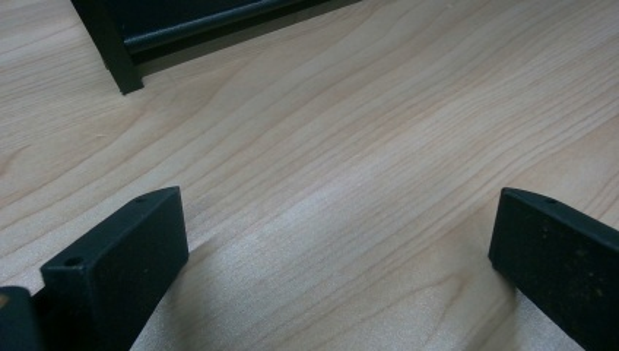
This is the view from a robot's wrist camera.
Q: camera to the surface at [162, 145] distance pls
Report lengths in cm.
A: 10.3
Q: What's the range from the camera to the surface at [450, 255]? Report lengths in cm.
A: 8.2
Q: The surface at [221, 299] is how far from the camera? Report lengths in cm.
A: 7.5
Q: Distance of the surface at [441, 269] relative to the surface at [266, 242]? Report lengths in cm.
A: 4.5
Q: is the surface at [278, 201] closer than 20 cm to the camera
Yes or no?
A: Yes.
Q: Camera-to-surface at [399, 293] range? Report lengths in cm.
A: 7.6
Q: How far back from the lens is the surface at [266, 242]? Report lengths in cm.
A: 8.3
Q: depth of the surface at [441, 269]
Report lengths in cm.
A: 8.0
